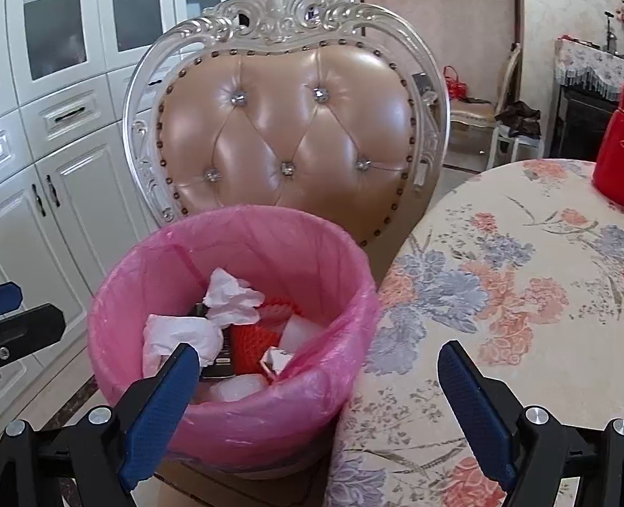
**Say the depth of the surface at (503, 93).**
2.141 m

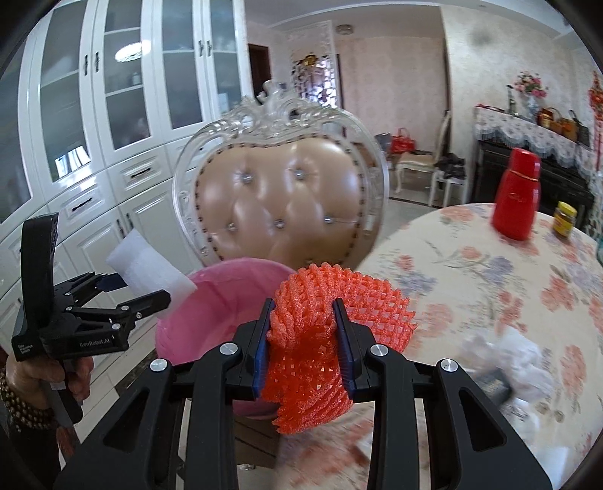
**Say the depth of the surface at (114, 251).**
0.191 m

